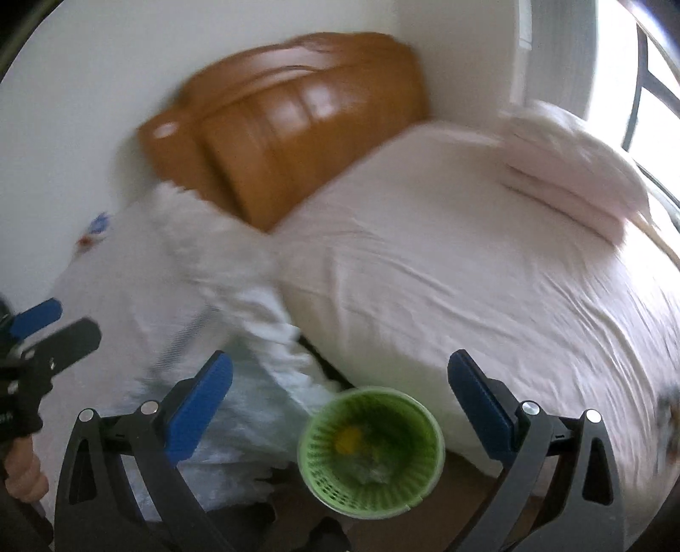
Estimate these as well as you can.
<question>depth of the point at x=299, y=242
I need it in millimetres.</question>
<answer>790</answer>
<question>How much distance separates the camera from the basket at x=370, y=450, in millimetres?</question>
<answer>583</answer>
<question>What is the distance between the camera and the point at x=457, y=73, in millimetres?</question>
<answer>1017</answer>
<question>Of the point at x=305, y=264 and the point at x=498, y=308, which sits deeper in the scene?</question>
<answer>point at x=305, y=264</answer>
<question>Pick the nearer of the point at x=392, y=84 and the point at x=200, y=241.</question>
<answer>point at x=200, y=241</answer>
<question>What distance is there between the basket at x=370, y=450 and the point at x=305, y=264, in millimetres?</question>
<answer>545</answer>
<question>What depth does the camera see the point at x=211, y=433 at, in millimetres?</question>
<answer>392</answer>
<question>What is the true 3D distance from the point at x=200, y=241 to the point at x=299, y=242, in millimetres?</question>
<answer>456</answer>
